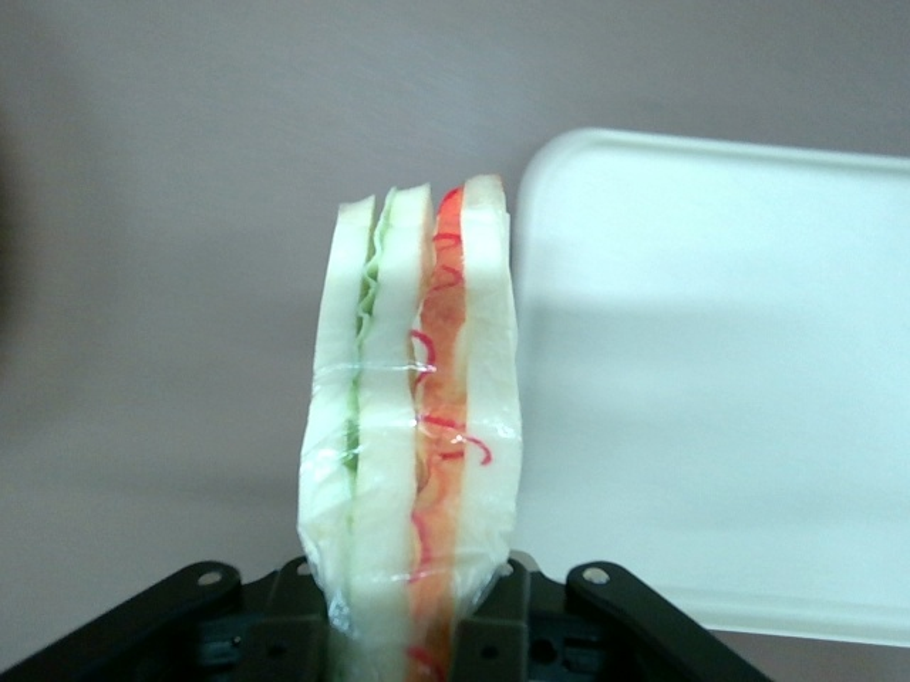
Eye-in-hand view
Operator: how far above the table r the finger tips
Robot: Roughly 0.138 m
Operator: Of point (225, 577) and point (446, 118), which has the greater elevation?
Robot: Point (225, 577)
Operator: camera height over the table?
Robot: Roughly 0.284 m
